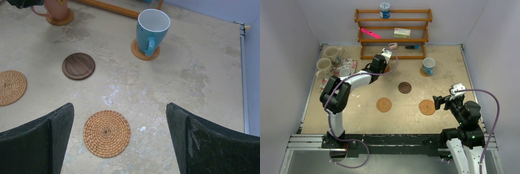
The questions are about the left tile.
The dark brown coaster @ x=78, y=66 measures 3.6 in across.
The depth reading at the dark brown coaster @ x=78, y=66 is 17.1 in.
